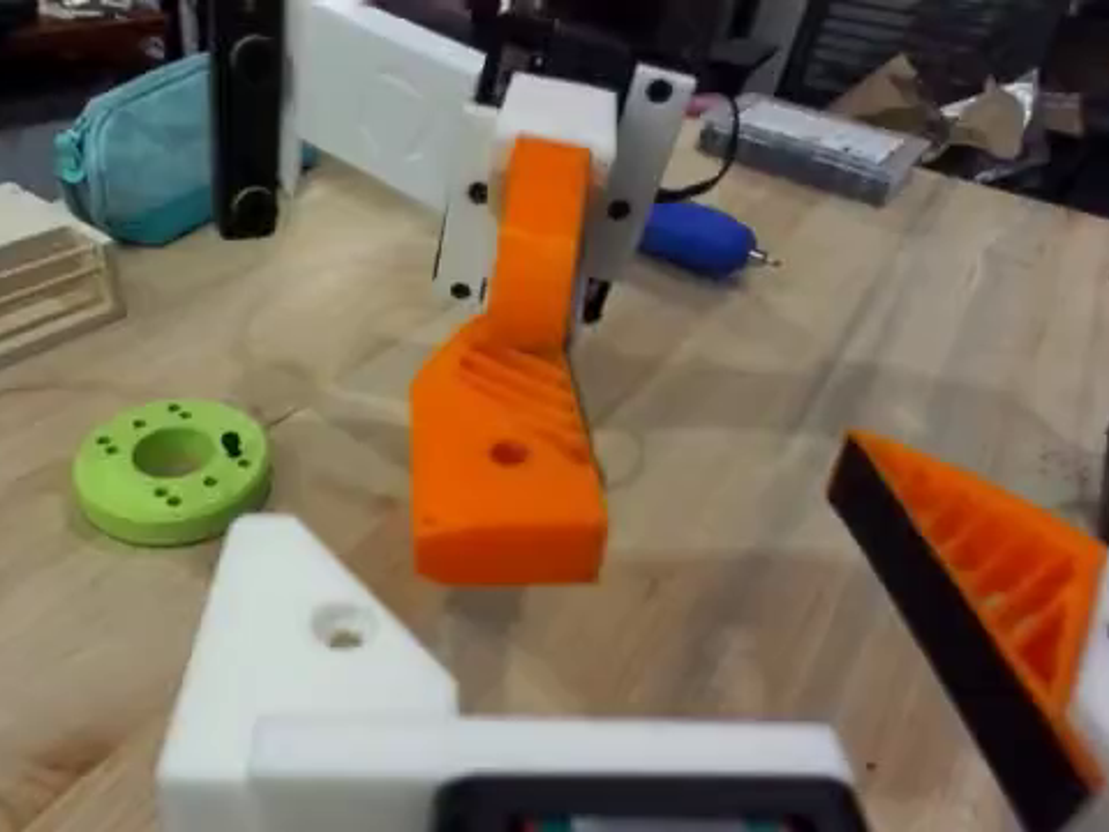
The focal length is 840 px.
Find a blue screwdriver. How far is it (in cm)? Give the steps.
Pixel: (698, 239)
Endpoints: (703, 273), (723, 213)
Apparent span = √((723 − 703)² + (273 − 213)²) = 63 px
True span ≈ 4.4 cm
Distance from the camera = focal length × true span / apparent span = 840 × 4.4 / 63 = 58.7 cm
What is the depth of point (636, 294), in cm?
59.8
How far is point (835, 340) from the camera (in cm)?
57.1
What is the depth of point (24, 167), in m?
1.380
